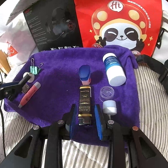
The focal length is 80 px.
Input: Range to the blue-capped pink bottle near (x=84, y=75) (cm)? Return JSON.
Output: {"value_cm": 15}
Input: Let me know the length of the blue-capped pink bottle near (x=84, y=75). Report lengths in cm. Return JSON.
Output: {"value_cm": 4}
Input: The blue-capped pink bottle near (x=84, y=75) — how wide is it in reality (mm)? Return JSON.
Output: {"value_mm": 21}
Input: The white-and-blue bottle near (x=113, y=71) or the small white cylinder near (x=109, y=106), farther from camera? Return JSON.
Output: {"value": "white-and-blue bottle"}
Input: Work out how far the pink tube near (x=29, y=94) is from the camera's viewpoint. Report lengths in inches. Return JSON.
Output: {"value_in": 7}
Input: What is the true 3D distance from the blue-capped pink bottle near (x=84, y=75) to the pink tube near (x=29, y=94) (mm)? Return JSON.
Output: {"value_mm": 148}
